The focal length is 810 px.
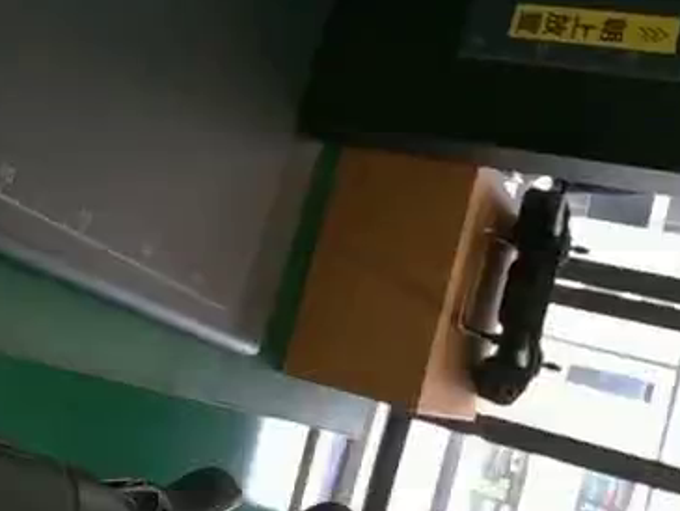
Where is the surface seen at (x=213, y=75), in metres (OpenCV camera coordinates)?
(-0.068, -0.096, 0.441)

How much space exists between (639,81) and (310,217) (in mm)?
285

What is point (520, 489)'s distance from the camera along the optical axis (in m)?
3.081

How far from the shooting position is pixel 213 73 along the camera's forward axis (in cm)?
44.1

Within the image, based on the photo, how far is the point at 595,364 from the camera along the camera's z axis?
10.450 feet

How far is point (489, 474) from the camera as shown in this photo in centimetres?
314.5

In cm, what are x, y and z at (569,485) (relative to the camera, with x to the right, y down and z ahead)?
(87.2, 87.7, 301.5)

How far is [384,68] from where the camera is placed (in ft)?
1.734

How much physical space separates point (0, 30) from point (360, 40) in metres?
0.274

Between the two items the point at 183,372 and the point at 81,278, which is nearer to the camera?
the point at 81,278

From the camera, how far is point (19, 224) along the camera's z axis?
1.105 ft

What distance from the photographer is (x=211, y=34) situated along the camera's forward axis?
17.09 inches

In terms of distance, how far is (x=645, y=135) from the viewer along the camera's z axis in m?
0.458

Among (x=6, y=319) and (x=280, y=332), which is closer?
(x=6, y=319)

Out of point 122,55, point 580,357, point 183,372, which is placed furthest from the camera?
point 580,357

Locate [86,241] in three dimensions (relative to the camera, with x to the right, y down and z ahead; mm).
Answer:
(-118, -6, 375)

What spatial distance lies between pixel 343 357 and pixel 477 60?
0.267 meters

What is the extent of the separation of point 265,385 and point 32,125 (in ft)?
1.185

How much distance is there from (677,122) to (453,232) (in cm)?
21.9

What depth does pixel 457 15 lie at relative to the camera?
0.518m

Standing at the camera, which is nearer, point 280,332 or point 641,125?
point 641,125

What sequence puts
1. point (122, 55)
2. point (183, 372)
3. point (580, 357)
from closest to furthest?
point (122, 55) < point (183, 372) < point (580, 357)

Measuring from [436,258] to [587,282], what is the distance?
9.237 feet
